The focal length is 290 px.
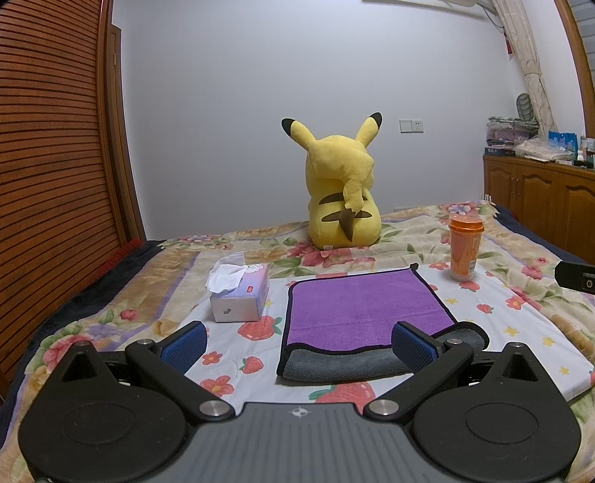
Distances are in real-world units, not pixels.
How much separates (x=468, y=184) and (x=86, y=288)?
2260 millimetres

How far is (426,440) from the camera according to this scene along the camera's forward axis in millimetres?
43

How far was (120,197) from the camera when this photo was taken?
2.908 feet

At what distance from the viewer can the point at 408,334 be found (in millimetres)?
117

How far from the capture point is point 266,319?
51.4 centimetres

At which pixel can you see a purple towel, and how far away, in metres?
(360,307), 0.517 metres

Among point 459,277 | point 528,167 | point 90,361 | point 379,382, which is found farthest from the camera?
point 528,167

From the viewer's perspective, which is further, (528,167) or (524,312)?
(528,167)

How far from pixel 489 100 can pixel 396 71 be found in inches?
30.30

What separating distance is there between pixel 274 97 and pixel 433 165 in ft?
3.81

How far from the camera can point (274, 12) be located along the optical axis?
1.48 meters

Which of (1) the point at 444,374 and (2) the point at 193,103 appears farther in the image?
(2) the point at 193,103

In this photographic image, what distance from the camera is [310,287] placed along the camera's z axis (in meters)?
0.62

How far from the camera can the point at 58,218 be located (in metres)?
0.57

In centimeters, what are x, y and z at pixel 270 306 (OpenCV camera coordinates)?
(-5.4, 13.0, 56.4)

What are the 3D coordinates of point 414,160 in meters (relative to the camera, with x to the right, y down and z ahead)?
(0.795, -0.562, 1.793)

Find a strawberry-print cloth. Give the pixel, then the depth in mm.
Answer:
(503, 326), 381 mm

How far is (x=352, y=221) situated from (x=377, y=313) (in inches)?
15.44

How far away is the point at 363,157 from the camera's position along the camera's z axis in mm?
812
